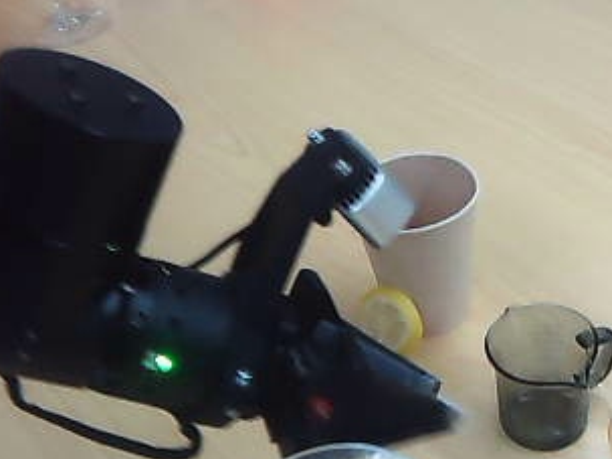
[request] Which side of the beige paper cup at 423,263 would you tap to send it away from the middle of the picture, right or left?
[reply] left
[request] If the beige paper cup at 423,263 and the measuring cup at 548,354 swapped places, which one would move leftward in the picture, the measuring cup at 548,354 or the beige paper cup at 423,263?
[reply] the measuring cup
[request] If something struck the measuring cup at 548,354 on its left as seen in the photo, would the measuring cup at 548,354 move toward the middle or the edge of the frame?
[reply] the edge
